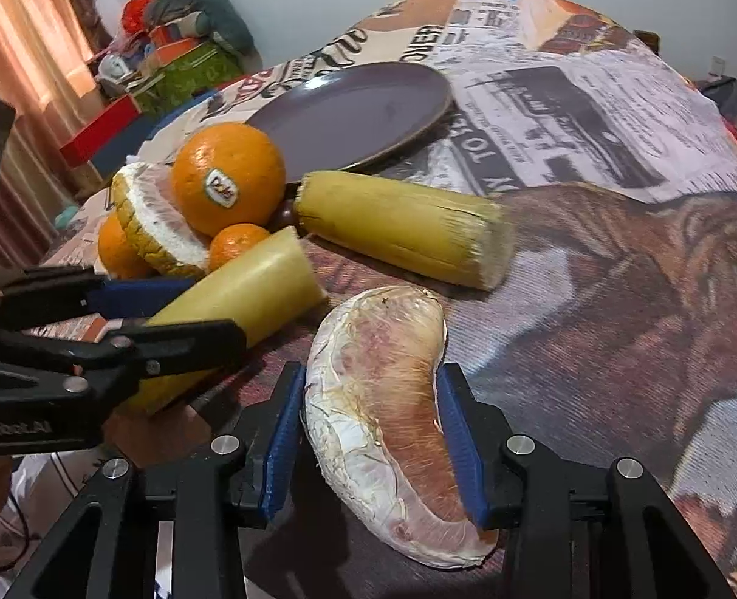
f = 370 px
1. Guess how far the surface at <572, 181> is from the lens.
17.7 centimetres.
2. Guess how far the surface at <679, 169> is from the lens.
17.7 centimetres.
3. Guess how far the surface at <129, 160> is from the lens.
73.9 centimetres.
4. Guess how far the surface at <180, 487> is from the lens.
6.2 centimetres.
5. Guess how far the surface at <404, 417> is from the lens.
10.5 centimetres.
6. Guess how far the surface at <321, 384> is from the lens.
10.8 centimetres.
